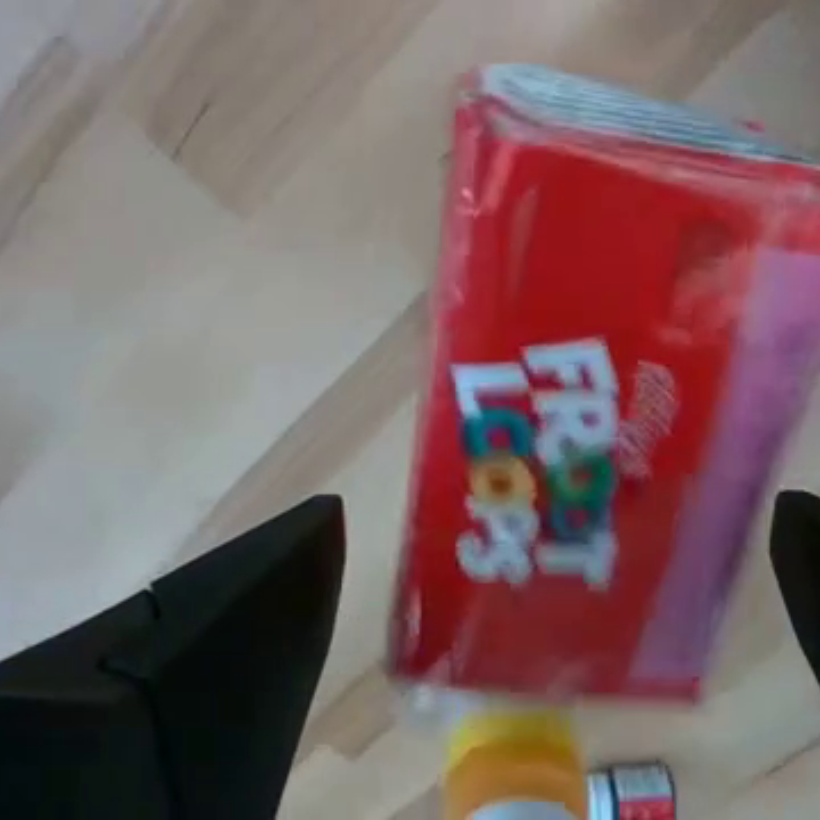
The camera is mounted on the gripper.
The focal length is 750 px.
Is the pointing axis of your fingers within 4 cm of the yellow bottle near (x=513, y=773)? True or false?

false

